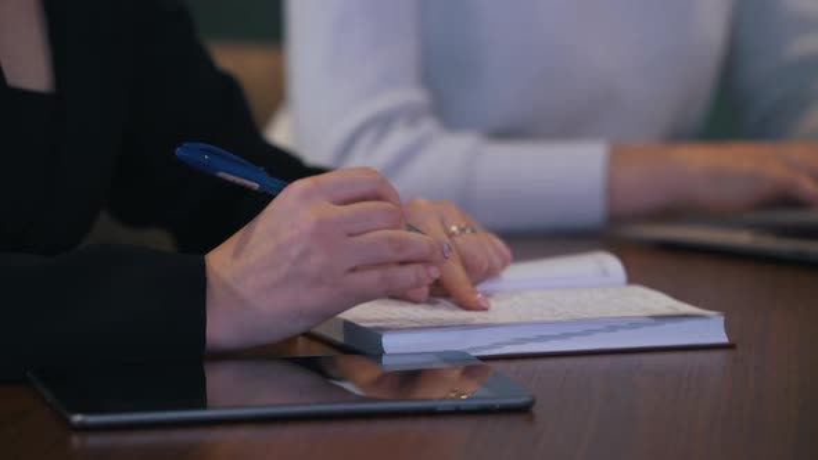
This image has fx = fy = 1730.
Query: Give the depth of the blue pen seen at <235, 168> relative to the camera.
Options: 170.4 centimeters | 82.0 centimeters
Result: 82.0 centimeters
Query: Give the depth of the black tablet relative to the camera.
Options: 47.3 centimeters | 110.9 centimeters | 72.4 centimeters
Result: 72.4 centimeters
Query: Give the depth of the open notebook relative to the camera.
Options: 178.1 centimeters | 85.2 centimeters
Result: 85.2 centimeters
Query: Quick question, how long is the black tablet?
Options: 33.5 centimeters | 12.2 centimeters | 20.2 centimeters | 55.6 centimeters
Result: 20.2 centimeters
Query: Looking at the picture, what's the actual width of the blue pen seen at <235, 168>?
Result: 1.2 centimeters
